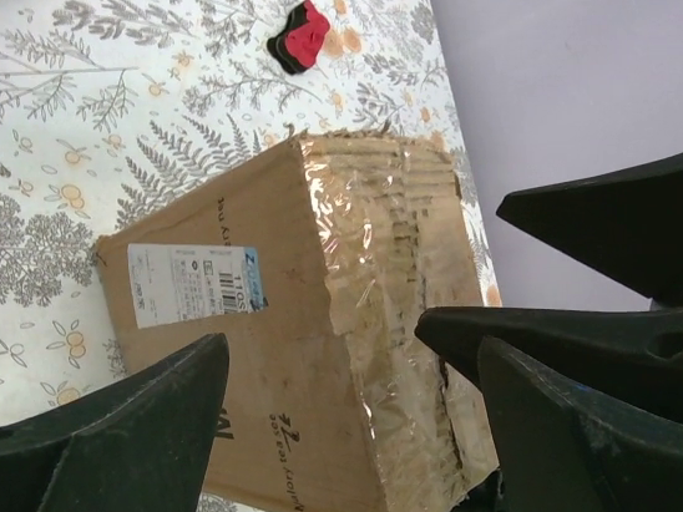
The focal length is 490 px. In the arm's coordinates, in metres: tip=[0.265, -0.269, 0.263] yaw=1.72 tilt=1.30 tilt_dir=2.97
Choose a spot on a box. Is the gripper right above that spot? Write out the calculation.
Box: pixel (327, 241)
Spot straight below the gripper: (71, 385)
Gap right in the picture ≈ 0.006 m
Gap up in the picture ≈ 0.041 m
Picture right, in the arm's axes = (cos(yaw), sin(yaw)) = (cos(1.72), sin(1.72)) = (-0.149, 0.989)
Picture up, in the arm's axes = (-sin(yaw), cos(yaw)) = (-0.989, -0.149)
Move = gap right × picture right + gap up × picture up = 0.006 × (-0.149, 0.989) + 0.041 × (-0.989, -0.149) = (-0.041, 0.000) m
Goal = tip + move = (0.265, -0.269) + (-0.041, 0.000) = (0.224, -0.269) m
Length of the move = √((-0.041)² + 0.000²) = 0.041 m
Lined up (within 0.02 m)? 0.041 ≥ 0.02, so no
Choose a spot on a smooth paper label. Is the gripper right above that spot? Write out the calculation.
Smooth paper label: pixel (183, 283)
Spot straight below the gripper: (71, 385)
Gap right in the picture ≈ 0.008 m
Gap up in the picture ≈ 0.045 m
Picture right, in the arm's axes = (cos(yaw), sin(yaw)) = (cos(1.72), sin(1.72)) = (-0.149, 0.989)
Picture up, in the arm's axes = (-sin(yaw), cos(yaw)) = (-0.989, -0.149)
Move = gap right × picture right + gap up × picture up = 0.008 × (-0.149, 0.989) + 0.045 × (-0.989, -0.149) = (-0.046, 0.001) m
Goal = tip + move = (0.265, -0.269) + (-0.046, 0.001) = (0.219, -0.268) m
Length of the move = √((-0.046)² + 0.001²) = 0.046 m
Lined up (within 0.02 m)? 0.046 ≥ 0.02, so no
